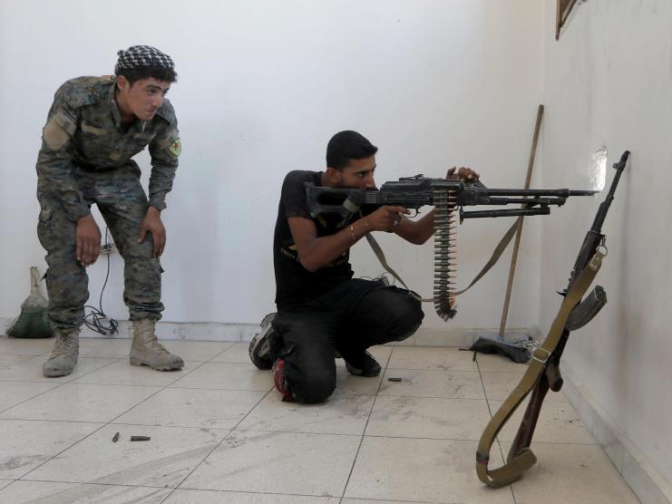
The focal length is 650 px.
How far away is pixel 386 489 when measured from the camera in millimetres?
1519

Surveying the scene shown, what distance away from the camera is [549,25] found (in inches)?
119

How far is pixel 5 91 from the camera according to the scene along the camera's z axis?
350 cm

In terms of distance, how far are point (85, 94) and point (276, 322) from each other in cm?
120

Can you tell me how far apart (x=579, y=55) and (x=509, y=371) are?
1.29 m

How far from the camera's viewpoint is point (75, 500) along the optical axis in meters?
1.46

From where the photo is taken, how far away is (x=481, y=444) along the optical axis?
149 centimetres

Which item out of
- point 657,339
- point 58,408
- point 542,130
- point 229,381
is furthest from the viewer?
point 542,130

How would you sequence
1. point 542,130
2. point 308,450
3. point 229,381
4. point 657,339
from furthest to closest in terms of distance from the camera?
1. point 542,130
2. point 229,381
3. point 308,450
4. point 657,339

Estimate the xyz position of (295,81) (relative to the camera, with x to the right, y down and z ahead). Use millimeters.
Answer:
(-210, -881, 3325)

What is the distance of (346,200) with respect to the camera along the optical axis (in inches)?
84.6

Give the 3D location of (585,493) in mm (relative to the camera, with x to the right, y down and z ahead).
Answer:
(574, 556, 1495)

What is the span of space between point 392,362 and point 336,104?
133 cm

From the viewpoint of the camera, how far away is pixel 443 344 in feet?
10.7

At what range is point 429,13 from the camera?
3225mm

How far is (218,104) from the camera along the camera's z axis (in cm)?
339

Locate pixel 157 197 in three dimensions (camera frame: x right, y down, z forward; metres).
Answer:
(-0.79, -0.24, 2.85)

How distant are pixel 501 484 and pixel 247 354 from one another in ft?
5.80

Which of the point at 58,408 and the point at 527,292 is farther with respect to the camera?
the point at 527,292

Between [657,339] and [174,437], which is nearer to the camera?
[657,339]

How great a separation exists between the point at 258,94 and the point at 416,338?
150 cm

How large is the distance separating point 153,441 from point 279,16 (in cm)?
229

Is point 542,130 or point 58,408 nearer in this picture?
point 58,408
